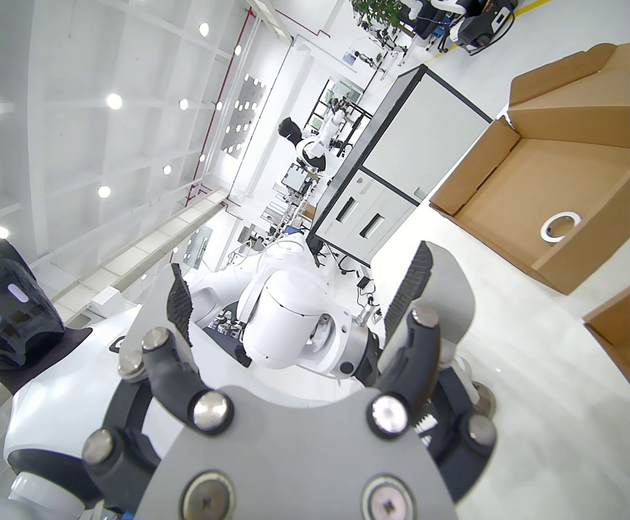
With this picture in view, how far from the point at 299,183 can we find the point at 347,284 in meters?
3.199

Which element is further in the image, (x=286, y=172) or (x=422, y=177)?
(x=286, y=172)

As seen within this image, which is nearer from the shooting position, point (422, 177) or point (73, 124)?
point (422, 177)

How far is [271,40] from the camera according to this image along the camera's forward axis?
17.492ft

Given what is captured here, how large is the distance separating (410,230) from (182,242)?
6.497 m

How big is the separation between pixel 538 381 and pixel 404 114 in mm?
848

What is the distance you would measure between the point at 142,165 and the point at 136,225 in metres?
1.470

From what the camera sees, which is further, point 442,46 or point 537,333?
point 442,46

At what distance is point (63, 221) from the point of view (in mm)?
3702

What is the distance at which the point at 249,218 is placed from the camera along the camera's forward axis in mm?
6389

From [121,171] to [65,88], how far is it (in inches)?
63.71

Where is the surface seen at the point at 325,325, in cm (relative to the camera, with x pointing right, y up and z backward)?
(2.6, -8.4, -26.9)

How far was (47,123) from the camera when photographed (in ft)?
9.081

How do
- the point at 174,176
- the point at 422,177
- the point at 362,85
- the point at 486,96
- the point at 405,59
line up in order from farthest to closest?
1. the point at 174,176
2. the point at 362,85
3. the point at 405,59
4. the point at 486,96
5. the point at 422,177

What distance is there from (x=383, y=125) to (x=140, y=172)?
5.370m

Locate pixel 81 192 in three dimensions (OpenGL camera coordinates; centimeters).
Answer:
(-356.6, 97.1, -373.8)

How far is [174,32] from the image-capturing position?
3663 millimetres

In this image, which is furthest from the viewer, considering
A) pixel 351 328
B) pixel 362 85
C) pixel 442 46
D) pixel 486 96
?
pixel 362 85

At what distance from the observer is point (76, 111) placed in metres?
3.025

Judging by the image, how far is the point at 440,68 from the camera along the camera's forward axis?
10.348 feet

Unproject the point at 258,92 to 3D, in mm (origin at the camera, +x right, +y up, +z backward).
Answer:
(-1068, 3910, -5703)

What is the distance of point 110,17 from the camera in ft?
8.998

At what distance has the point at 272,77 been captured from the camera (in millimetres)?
5563
